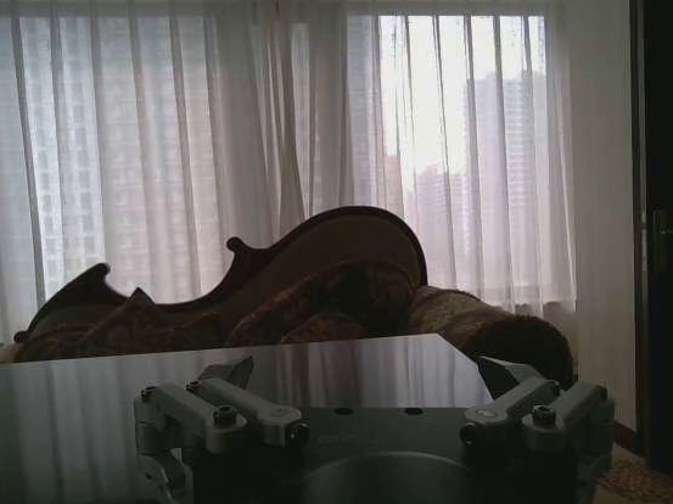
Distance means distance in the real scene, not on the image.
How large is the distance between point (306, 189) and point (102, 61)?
1.24 metres

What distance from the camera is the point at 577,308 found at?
7.477 ft

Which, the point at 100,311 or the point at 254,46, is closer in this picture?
the point at 100,311

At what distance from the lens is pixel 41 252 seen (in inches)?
97.84

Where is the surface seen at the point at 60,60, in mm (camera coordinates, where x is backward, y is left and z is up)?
(-2456, 1422, 989)

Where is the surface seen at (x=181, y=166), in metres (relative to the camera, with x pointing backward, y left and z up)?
(-2.532, 0.818, 0.457)

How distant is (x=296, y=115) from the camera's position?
2.60m

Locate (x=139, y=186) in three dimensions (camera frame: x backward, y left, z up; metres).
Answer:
(-2.526, 1.041, 0.346)

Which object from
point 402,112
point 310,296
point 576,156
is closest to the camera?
point 310,296

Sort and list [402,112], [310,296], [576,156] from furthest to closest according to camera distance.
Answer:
1. [402,112]
2. [576,156]
3. [310,296]

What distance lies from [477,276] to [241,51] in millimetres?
1789

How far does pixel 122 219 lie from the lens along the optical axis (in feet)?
8.28

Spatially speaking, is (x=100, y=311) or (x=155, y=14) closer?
(x=100, y=311)

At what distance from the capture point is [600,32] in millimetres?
1967

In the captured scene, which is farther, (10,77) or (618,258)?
(10,77)

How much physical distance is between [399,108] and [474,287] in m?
1.09

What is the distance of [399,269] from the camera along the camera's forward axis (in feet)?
6.00

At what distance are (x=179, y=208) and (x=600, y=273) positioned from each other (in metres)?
2.09

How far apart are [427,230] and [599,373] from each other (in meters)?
1.11

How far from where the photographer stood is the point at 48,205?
2.48 metres

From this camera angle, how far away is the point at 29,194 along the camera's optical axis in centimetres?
246.7

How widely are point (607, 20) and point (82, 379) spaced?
2.24 meters

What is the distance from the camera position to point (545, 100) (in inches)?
107.90
